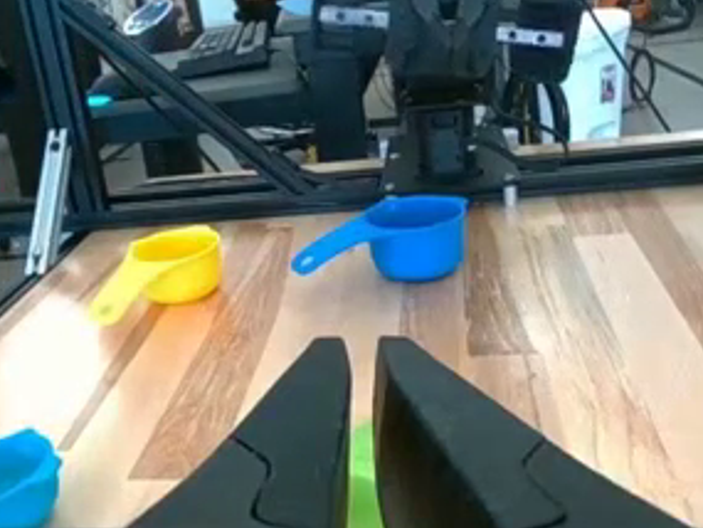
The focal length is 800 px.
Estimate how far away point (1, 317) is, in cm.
64.4
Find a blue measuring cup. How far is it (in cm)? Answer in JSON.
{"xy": [410, 228], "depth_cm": 57.3}
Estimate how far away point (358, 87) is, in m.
1.140
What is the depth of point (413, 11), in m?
0.550
